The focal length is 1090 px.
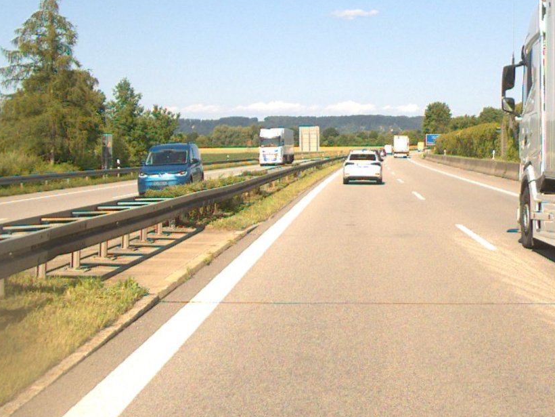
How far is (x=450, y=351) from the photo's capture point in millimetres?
8160

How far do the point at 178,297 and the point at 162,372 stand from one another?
377cm

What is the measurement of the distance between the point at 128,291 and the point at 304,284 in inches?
94.8

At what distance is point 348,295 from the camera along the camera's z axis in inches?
447

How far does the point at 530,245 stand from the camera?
668 inches

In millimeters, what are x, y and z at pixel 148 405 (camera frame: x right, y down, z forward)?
(-747, 1097, 6569)

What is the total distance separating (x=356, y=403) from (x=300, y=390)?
0.45 m

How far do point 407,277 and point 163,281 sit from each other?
2915 mm

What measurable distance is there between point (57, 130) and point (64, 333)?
6199cm

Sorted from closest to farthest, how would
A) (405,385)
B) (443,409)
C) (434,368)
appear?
1. (443,409)
2. (405,385)
3. (434,368)

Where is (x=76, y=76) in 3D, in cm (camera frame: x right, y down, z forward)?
(-1252, -793, 6980)

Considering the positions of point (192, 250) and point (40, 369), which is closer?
point (40, 369)

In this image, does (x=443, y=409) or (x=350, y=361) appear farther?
(x=350, y=361)

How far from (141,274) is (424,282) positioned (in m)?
3.19

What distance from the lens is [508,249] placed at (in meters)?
16.4

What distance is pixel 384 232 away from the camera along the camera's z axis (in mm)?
19802

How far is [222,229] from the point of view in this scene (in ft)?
63.2

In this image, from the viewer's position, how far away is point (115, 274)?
1234 centimetres

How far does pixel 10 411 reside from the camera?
6395 mm

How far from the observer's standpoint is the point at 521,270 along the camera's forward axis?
13.5 m

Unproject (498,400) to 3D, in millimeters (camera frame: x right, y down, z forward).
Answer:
(1340, 1110, 6604)

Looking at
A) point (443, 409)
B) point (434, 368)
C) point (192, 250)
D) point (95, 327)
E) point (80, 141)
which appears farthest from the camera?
point (80, 141)

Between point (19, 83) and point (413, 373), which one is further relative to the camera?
point (19, 83)
